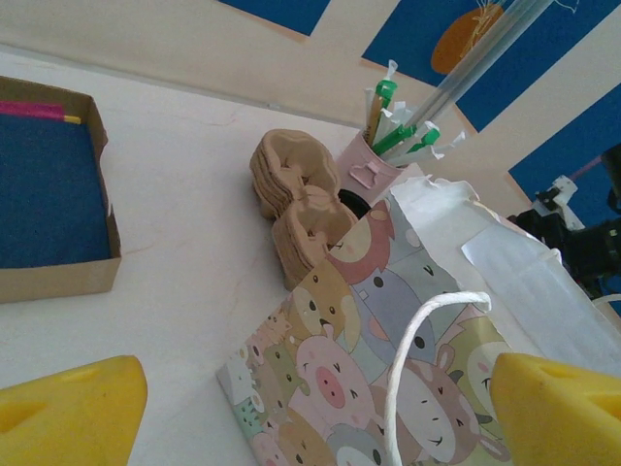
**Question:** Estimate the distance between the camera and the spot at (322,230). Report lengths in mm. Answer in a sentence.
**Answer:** The estimated depth of the spot at (322,230) from the camera is 492 millimeters.

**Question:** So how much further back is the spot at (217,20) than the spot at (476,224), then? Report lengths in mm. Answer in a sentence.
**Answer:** The additional distance from the camera to the spot at (217,20), beyond the spot at (476,224), is 293 millimeters.

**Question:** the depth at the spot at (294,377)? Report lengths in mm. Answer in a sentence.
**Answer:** The distance between the lens and the spot at (294,377) is 261 millimeters.

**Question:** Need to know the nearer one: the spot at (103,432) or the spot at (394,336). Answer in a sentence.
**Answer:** In this photo, of the spot at (103,432) and the spot at (394,336), the one closer to the camera is the spot at (103,432).

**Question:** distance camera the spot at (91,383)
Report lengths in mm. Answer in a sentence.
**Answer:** The spot at (91,383) lies at roughly 76 millimeters from the camera.

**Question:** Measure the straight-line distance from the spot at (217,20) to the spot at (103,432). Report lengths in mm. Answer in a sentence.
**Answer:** A string stretched from the spot at (217,20) to the spot at (103,432) would measure 605 millimeters.

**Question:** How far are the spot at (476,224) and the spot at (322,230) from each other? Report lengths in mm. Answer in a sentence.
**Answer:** distance from the spot at (476,224) to the spot at (322,230) is roughly 247 millimeters

